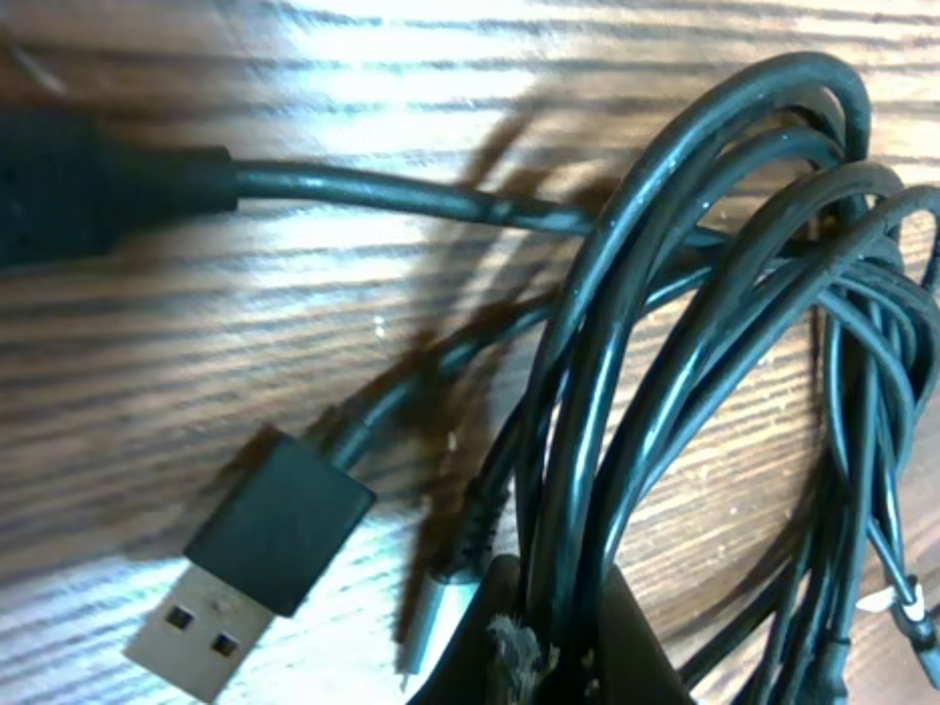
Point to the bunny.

I can't answer that: there isn't a bunny in the photo.

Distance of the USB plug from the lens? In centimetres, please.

It's roughly 7.7 cm from the lens.

